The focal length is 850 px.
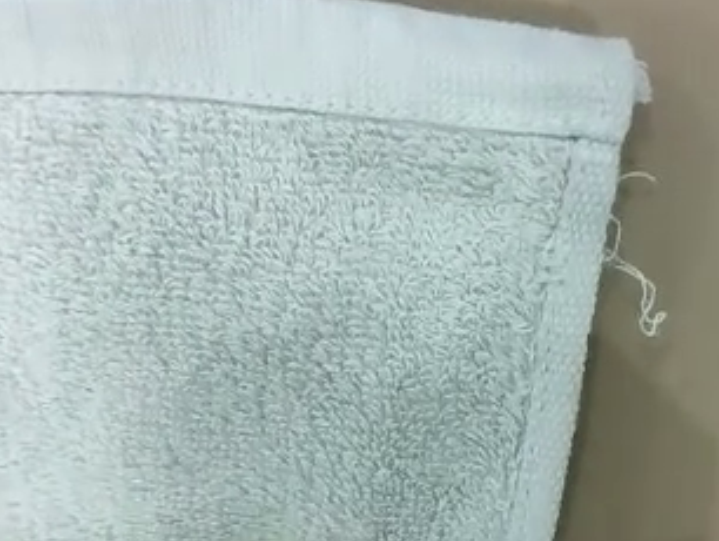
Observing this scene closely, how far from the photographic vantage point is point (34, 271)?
136mm

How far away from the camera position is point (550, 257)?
0.394 feet

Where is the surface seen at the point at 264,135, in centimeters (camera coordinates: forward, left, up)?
(12.3, 1.4, 2.0)

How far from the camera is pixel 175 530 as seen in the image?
0.479ft

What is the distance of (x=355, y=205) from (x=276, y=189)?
0.012 m

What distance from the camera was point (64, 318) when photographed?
13.8cm

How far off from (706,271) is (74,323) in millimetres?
101

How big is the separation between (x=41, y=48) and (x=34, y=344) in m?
0.050

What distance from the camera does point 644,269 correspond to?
0.119m

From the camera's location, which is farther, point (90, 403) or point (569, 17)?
point (90, 403)

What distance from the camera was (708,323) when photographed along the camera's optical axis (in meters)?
0.119

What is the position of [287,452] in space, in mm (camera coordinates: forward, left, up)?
(138, 12, -30)

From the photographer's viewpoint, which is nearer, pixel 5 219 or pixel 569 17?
pixel 569 17

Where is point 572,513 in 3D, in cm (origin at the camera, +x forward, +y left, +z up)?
(13.2, -3.4, -4.0)

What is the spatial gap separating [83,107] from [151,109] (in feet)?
0.039

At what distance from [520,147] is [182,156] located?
0.050 meters

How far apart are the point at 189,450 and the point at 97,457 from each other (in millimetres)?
18

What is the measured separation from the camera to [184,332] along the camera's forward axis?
0.442 feet

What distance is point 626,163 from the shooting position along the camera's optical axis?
115mm

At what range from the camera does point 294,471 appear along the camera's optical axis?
13.8cm
